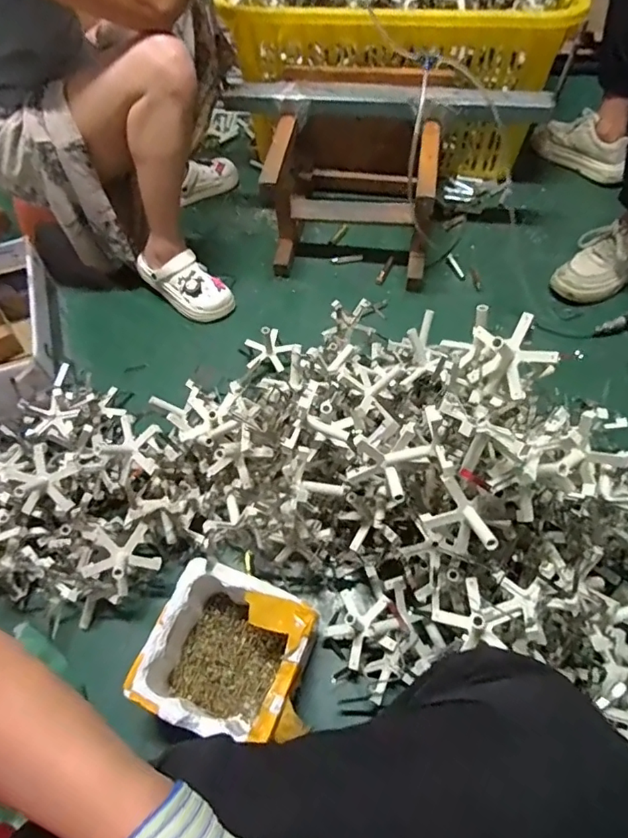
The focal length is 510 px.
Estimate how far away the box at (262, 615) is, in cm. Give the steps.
Edge pixels: (136, 657), (307, 731)
Actual size ≈ 25.7 cm
Apparent size = √((307 - 136)² + (731 - 657)²) = 186 px
Depth = focal length × actual size / apparent size = 510 × 25.7 / 186 = 70.5 cm
